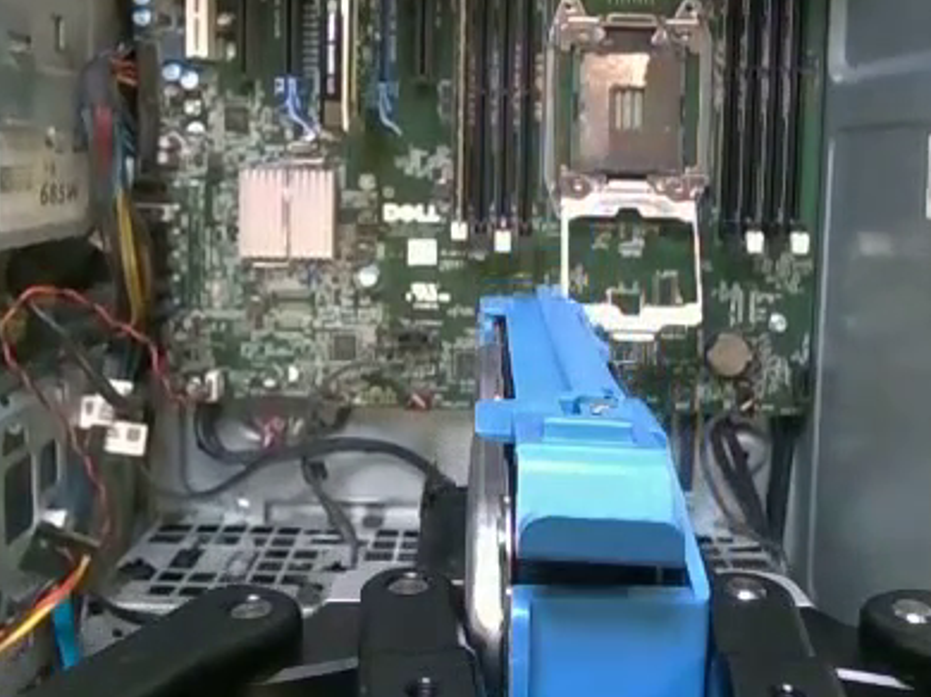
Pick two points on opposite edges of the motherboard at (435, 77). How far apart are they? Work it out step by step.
Physical size ≈ 30.8 cm
Endpoints: (157, 70), (818, 87)
Size in pixels = √((818 − 157)² + (87 − 70)²) = 661 px
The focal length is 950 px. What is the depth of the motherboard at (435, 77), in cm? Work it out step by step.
Distance from the camera = focal length × physical size ÷ size in pixels = 950 × 30.8 ÷ 661 = 44.3 cm
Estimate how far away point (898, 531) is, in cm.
35.2
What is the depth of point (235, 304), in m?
0.451
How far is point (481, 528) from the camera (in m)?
0.119
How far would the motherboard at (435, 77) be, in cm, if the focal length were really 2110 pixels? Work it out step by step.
Distance from the camera = focal length × physical size ÷ size in pixels = 2110 × 30.8 ÷ 661 = 98.3 cm
